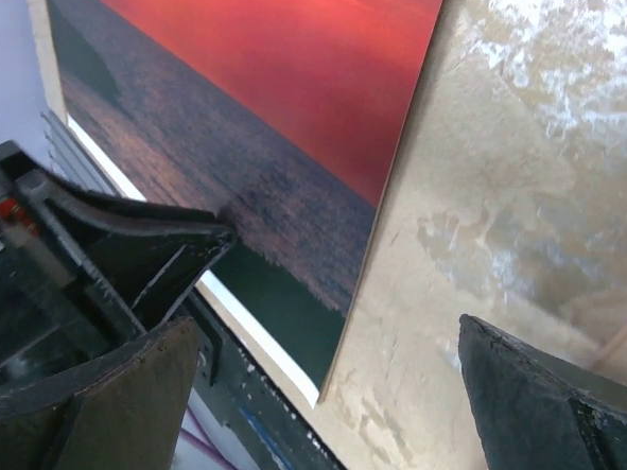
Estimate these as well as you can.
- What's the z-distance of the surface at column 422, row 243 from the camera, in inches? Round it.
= 7
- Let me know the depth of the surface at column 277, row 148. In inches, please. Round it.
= 9
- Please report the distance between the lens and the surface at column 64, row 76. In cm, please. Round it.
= 45
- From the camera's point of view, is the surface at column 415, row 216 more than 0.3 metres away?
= no
